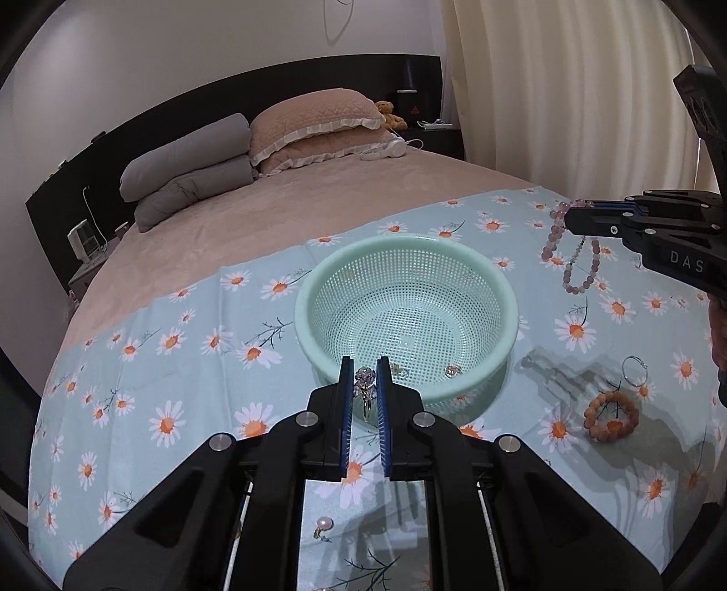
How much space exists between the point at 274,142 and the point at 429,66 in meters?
1.290

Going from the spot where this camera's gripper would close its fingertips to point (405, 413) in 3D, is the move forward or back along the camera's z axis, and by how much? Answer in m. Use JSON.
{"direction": "back", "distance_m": 0.051}

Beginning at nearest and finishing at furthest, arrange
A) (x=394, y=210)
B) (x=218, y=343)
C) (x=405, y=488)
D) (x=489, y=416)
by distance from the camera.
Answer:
(x=405, y=488)
(x=489, y=416)
(x=218, y=343)
(x=394, y=210)

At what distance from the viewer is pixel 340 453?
0.063 metres

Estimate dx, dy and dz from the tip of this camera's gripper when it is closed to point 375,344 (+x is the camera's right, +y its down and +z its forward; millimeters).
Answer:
(15, 19, 178)

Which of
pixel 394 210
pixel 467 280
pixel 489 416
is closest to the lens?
pixel 489 416

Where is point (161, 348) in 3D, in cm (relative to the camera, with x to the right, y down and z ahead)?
(-30.9, 8.1, 34.5)

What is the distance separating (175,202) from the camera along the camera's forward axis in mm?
951

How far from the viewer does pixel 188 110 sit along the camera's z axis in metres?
1.035

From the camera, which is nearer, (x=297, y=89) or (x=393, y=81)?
(x=297, y=89)

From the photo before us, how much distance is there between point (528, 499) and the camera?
41 mm

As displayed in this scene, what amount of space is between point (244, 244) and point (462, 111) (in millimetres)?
1462

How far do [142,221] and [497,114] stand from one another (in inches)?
71.18

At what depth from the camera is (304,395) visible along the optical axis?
26.5 cm

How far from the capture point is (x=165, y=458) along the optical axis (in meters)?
0.210

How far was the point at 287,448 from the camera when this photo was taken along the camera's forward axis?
0.061m

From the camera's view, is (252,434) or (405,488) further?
(252,434)

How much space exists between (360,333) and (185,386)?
233 mm

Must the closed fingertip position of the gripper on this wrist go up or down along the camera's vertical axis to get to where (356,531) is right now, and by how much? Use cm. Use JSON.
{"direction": "down", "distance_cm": 14.9}

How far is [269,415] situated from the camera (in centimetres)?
24.9

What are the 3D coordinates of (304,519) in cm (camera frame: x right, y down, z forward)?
(-4.8, 18.2, 17.0)

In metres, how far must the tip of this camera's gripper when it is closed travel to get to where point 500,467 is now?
0.085

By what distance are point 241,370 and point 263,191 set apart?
809 mm

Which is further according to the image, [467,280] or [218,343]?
[218,343]

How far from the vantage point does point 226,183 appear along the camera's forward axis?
3.385 ft

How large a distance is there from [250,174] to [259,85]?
625 millimetres

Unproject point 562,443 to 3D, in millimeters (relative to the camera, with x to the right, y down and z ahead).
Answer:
(190, 140, 188)
